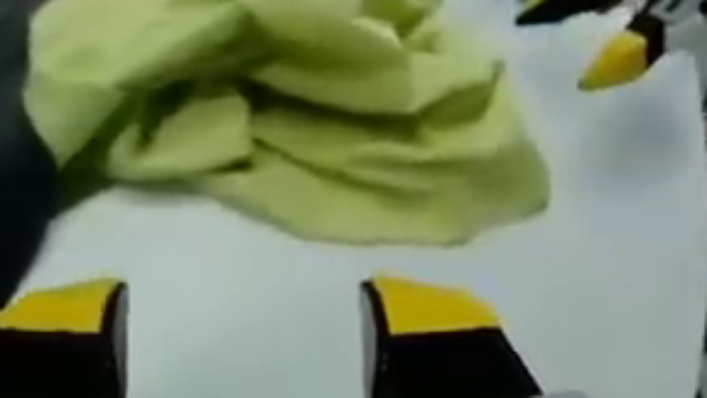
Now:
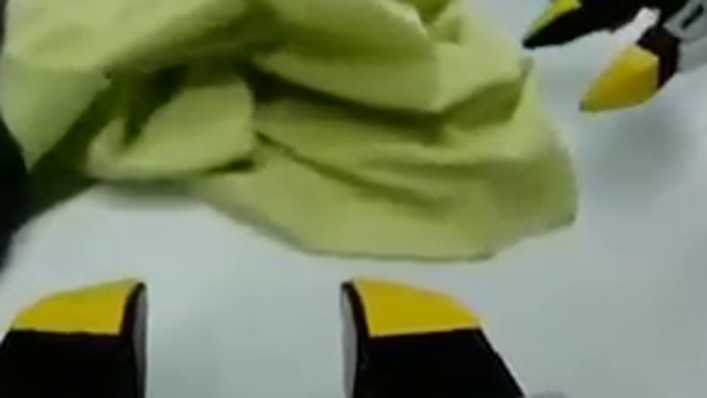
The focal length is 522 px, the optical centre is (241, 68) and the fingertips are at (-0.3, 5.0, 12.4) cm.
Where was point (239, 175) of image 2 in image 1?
[239, 174]
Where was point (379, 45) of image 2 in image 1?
[358, 58]
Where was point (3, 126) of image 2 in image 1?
[35, 133]
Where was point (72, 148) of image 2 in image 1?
[95, 151]
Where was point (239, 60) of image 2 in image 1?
[236, 74]
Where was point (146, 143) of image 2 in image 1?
[158, 147]
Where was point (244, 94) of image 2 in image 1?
[240, 105]
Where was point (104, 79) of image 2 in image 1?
[119, 94]
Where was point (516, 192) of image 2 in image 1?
[488, 184]
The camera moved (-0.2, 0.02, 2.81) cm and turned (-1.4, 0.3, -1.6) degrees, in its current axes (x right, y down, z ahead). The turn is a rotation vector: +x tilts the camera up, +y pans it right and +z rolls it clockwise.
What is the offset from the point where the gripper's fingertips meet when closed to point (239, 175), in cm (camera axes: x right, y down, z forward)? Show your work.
In image 1: (239, 174)
Lens distortion: small
Without the rotation = (239, 174) rotated by (1.4, -0.3, 1.6) degrees = (234, 161)
Parallax in y = 161 − 175 = -14 px
Pixels from centre = 161 − 68 = 93 px
Depth = (focal length × move down − pixels from centre × move ahead) ÷ parallax = (522 × 0.02 − 93 × 2.81) ÷ (-14) = (10.44 − 261.33) ÷ (-14) = -250.89 ÷ (-14) = 17.9 cm
Right of the camera = (x − centre x) × depth ÷ focal length = (239 − 241) × 17.9 ÷ 522 = -0.1 cm
Down from the camera = (y − centre y) × depth ÷ focal length = (175 − 68) × 17.9 ÷ 522 = 3.7 cm
Offset = (right, down, depth) − fingertips = (-0.1, 3.7, 17.9) − (-0.3, 5.0, 12.4) = (0.2, -1.3, 5.5) cm
Between the fingers? no
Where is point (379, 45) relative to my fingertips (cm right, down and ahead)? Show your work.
In image 1: (358, 58)
Lens distortion: small
Without the rotation = (358, 58) rotated by (1.4, -0.3, 1.6) degrees = (356, 48)
Parallax in x = 356 − 379 = -23 px
Pixels from centre = 356 − 241 = 115 px
Depth = (focal length × move right − pixels from centre × move ahead) ÷ parallax = (522 × (-0.2) − 115 × 2.81) ÷ (-23) = (-104.4 − 323.15) ÷ (-23) = -427.55 ÷ (-23) = 18.6 cm
Right of the camera = (x − centre x) × depth ÷ focal length = (379 − 241) × 18.6 ÷ 522 = 4.9 cm
Down from the camera = (y − centre y) × depth ÷ focal length = (45 − 68) × 18.6 ÷ 522 = -0.8 cm
Offset = (right, down, depth) − fingertips = (4.9, -0.8, 18.6) − (-0.3, 5.0, 12.4) = (5.2, -5.8, 6.2) cm
Between the fingers? no
